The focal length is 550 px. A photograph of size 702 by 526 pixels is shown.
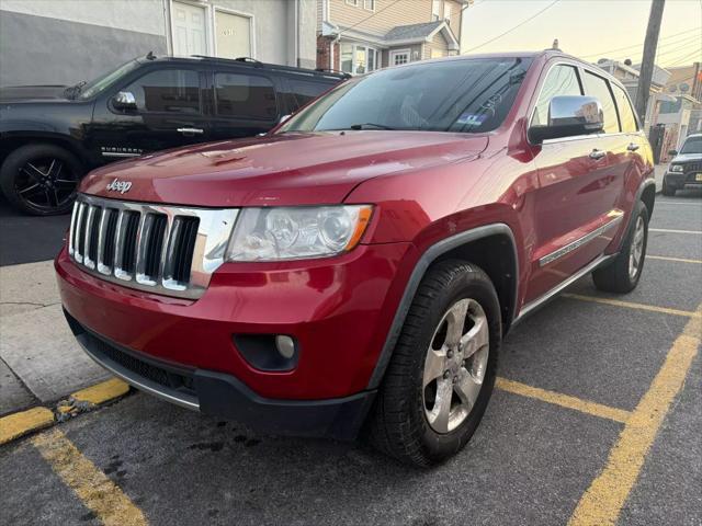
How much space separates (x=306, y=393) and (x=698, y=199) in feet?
48.6

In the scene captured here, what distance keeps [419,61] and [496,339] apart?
2.10 metres

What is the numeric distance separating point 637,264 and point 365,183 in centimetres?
397

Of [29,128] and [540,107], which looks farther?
[29,128]

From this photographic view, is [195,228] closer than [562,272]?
Yes

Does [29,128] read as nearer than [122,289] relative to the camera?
No

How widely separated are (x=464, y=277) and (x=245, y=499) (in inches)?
49.5

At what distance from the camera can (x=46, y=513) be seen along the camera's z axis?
7.07 ft

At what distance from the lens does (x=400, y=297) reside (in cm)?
190

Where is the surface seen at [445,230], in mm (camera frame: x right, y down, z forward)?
(362, -123, 2086)

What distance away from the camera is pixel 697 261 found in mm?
6305

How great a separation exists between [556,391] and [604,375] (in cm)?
42

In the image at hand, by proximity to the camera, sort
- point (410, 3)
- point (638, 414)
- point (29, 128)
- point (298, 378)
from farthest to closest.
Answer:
point (410, 3) > point (29, 128) > point (638, 414) > point (298, 378)

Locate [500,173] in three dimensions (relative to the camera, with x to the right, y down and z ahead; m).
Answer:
(0.68, -0.40, 2.47)

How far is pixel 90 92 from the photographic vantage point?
20.3 feet

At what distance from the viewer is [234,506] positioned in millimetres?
2164

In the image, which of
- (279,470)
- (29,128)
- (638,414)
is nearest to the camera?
(279,470)

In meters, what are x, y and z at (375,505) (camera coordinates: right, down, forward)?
(0.10, 0.96, 2.16)

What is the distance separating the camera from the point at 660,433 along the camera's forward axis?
8.68 ft

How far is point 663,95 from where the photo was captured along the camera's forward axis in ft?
99.6

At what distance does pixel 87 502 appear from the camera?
2.21 meters

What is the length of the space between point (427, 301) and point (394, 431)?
0.50 metres

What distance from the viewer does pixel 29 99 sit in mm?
5887
